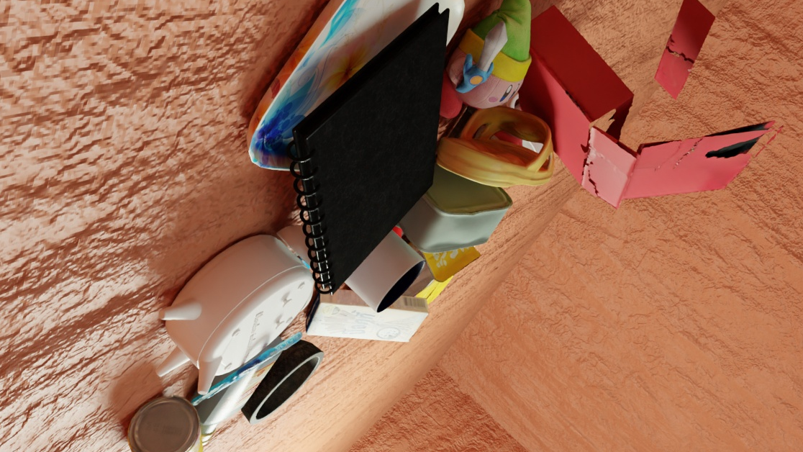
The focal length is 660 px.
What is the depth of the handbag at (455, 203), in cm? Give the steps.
Endpoints: (471, 180), (425, 252)
Actual size ≈ 9.7 cm
Apparent size = sqrt((471 - 425)^2 + (252 - 180)^2) = 85 px
Distance = focal length * actual size / apparent size = 660 * 9.7 / 85 = 75.3 cm
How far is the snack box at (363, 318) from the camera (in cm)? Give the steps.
Endpoints: (314, 310), (424, 318)
Actual size ≈ 15.0 cm
Apparent size = sqrt((424 - 314)^2 + (318 - 310)^2) = 110 px
Distance = focal length * actual size / apparent size = 660 * 15.0 / 110 = 90.0 cm
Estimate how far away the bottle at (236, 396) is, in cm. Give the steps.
Endpoints: (281, 349), (200, 432)
Actual size ≈ 13.2 cm
Apparent size = sqrt((281 - 200)^2 + (432 - 349)^2) = 116 px
Distance = focal length * actual size / apparent size = 660 * 13.2 / 116 = 75.1 cm
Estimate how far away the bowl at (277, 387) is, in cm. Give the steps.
Endpoints: (312, 343), (251, 423)
Actual size ≈ 12.8 cm
Apparent size = sqrt((312 - 251)^2 + (423 - 343)^2) = 101 px
Distance = focal length * actual size / apparent size = 660 * 12.8 / 101 = 83.6 cm
